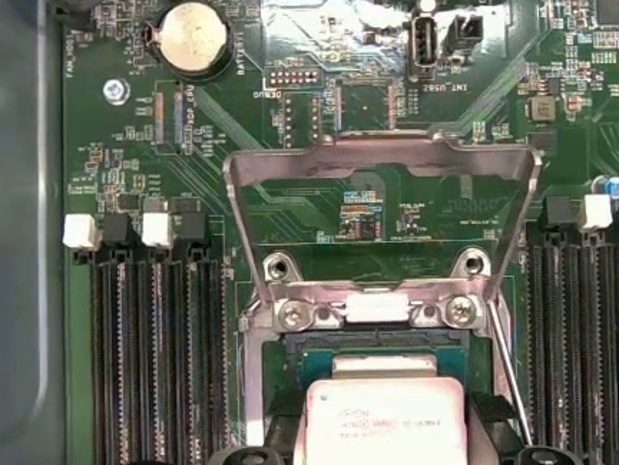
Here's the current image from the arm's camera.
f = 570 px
Could you estimate how far the load plate at (x=380, y=155) is from the camera? Report lengths in m.
=> 0.164 meters
From this vantage point, how far off is the cpu at (x=386, y=449)? Report lengths in m.
=> 0.148 meters
What's the range from the camera to the surface at (x=592, y=122)? Report lengths in m.
=> 0.158 meters
How far off is the surface at (x=192, y=389) from whoever took this picture? Report lengths in m.
=> 0.169 meters
Would you say the surface at (x=174, y=451) lies more than 0.11 meters from where the camera is?
=> Yes
